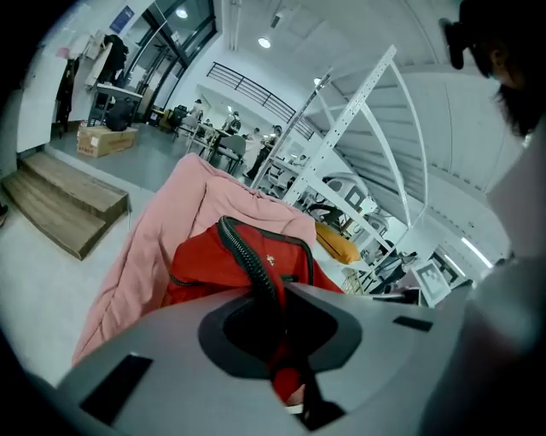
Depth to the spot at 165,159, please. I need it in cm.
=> 184.5 centimetres, roughly.
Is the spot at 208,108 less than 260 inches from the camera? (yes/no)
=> Yes.
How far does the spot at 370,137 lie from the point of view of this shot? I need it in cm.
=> Close to 52.8 centimetres.
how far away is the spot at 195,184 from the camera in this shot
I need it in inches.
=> It's 15.9 inches away.
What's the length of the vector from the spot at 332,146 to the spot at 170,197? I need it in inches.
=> That's roughly 24.0 inches.
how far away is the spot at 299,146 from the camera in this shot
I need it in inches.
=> It's 200.5 inches away.
